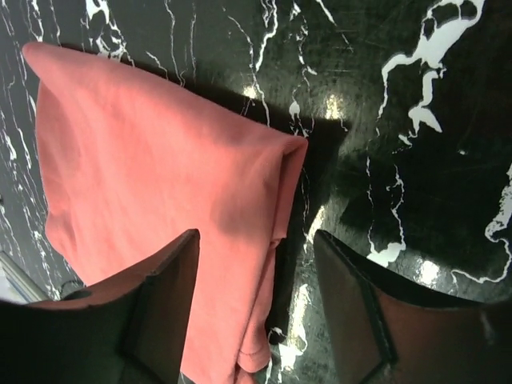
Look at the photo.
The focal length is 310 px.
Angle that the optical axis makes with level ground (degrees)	48
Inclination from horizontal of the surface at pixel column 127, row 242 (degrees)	2
